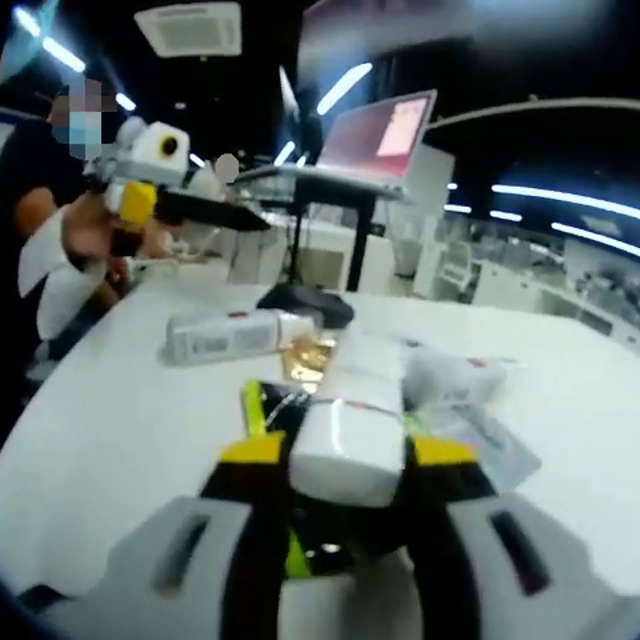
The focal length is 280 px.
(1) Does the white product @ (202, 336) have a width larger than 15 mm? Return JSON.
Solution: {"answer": true}
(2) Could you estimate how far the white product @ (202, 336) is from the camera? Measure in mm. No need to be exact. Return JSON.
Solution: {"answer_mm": 167}
